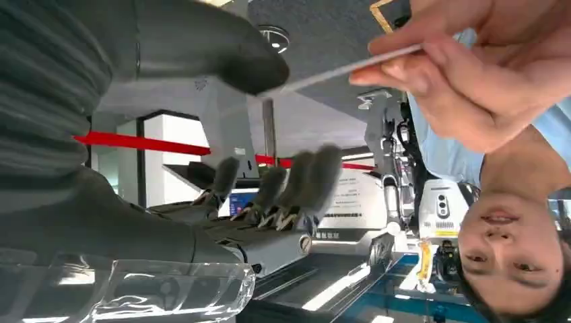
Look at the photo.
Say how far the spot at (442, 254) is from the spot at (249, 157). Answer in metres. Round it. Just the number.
1.2
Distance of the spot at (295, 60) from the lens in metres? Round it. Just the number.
2.5
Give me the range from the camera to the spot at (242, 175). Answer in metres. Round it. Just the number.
1.3
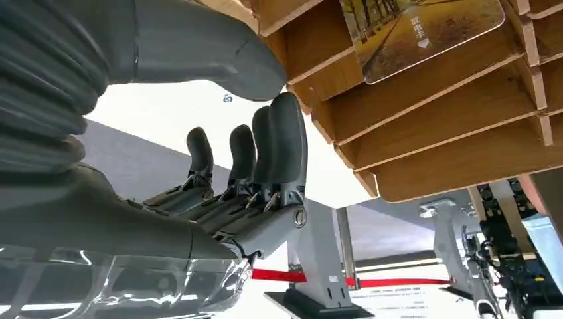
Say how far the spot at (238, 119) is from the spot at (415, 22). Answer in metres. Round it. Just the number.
0.2
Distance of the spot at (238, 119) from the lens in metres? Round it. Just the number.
0.3
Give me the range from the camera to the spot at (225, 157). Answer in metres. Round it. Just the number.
0.4
